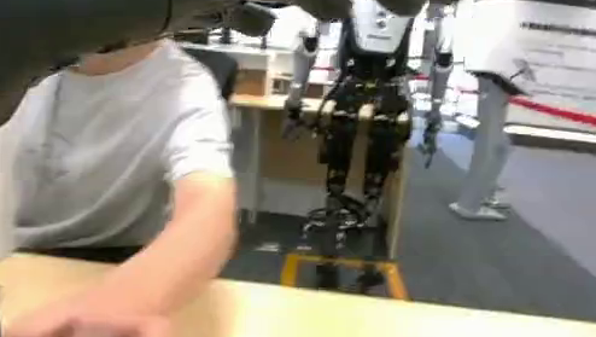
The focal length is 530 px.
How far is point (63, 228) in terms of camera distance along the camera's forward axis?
0.719m

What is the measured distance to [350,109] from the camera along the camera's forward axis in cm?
210.5

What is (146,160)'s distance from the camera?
71.2cm

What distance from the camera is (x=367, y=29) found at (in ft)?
6.419

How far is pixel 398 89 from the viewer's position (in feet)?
6.849

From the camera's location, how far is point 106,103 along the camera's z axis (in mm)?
705

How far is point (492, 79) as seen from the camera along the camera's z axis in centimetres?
320.5
